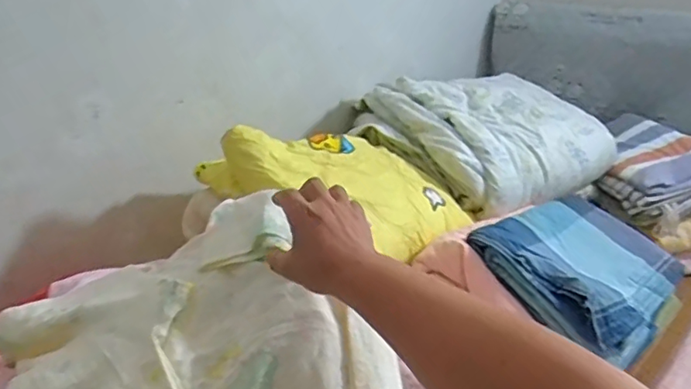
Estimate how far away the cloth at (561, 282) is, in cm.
94.2
